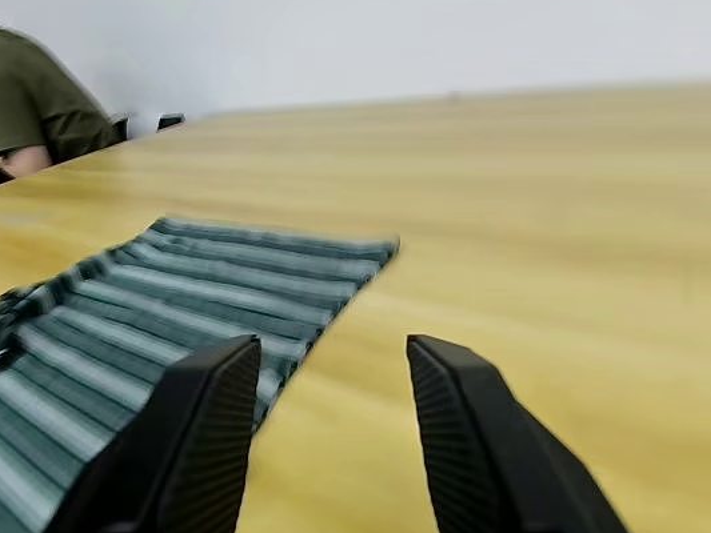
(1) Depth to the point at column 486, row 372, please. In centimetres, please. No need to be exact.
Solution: 7 cm
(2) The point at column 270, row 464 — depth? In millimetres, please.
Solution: 177 mm
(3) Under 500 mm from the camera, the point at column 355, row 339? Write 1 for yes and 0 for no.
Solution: 1
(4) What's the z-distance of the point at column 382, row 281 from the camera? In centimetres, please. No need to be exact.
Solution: 29 cm
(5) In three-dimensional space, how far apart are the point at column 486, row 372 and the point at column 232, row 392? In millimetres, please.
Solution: 48 mm
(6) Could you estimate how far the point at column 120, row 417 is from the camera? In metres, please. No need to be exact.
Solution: 0.21 m
